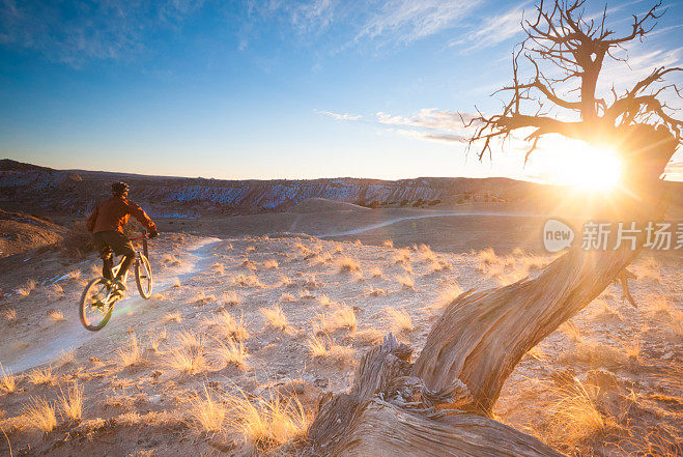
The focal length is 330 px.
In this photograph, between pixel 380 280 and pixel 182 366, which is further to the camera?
pixel 380 280

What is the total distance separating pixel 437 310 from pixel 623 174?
15.4ft

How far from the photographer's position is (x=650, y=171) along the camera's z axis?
319 cm

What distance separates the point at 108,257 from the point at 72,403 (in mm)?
4034

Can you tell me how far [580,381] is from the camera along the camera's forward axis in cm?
399

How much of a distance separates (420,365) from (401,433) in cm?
132

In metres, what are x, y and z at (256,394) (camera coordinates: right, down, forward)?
(-1.13, 2.23, 4.46)

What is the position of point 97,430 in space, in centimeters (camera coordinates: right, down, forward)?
(-256, 214, 360)

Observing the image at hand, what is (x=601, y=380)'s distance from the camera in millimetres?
3908

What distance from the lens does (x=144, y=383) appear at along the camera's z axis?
16.3 feet

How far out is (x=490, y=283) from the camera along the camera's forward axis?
9437mm

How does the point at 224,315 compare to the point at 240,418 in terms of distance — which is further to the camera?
the point at 224,315

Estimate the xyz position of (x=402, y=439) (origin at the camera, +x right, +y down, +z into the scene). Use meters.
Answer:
(0.45, 1.55, 2.37)

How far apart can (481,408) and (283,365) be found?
3.24 m

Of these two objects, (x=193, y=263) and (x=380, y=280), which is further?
(x=193, y=263)

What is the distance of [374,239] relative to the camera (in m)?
33.3

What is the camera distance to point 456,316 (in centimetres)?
369

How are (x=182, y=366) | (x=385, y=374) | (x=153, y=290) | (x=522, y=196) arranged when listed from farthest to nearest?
(x=522, y=196)
(x=153, y=290)
(x=182, y=366)
(x=385, y=374)

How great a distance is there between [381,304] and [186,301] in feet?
18.1

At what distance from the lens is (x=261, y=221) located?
52239 mm

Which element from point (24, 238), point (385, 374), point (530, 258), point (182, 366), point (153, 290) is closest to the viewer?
point (385, 374)

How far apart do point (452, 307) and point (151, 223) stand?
6.81 meters

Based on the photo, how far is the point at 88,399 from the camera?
4.59m
